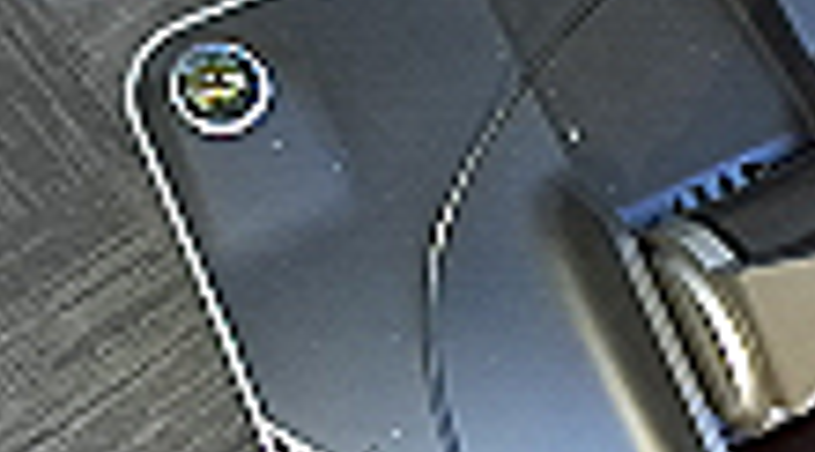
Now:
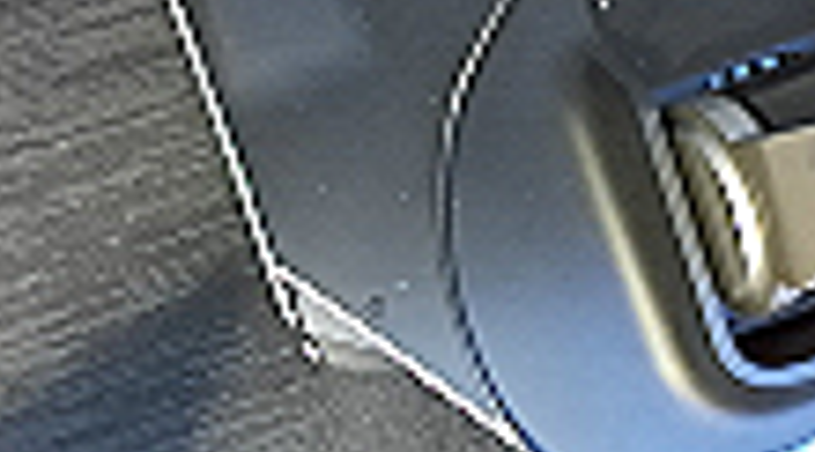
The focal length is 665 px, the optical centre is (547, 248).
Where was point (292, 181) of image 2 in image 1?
[279, 337]
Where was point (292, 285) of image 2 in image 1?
[283, 441]
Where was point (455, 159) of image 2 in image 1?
[441, 299]
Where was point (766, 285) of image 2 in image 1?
[760, 406]
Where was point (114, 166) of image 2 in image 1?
[95, 316]
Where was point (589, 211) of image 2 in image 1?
[576, 339]
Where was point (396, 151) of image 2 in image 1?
[382, 298]
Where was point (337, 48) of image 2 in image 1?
[318, 202]
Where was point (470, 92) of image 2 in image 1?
[451, 233]
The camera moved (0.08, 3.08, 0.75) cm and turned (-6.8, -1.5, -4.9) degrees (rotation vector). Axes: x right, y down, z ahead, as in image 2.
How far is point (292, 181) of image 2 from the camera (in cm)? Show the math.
In image 1: (279, 337)
Lens distortion: small
Without the rotation = (279, 337) rotated by (6.8, 1.5, 4.9) degrees = (298, 235)
Parallax in y = 235 − 181 = 54 px
Pixels from centre = 235 − 248 = -13 px
Depth = (focal length × move down − pixels from centre × move ahead) ÷ parallax = (665 × 3.08 − (-13) × 0.75) ÷ 54 = (2048.2 − (-9.75)) ÷ 54 = 2057.95 ÷ 54 = 38.1 cm
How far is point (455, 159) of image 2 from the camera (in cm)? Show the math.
In image 1: (441, 299)
Lens distortion: small
Without the rotation = (441, 299) rotated by (6.8, 1.5, 4.9) degrees = (458, 212)
Parallax in y = 212 − 159 = 53 px
Pixels from centre = 212 − 248 = -36 px
Depth = (focal length × move down − pixels from centre × move ahead) ÷ parallax = (665 × 3.08 − (-36) × 0.75) ÷ 53 = (2048.2 − (-27)) ÷ 53 = 2075.2 ÷ 53 = 39.2 cm
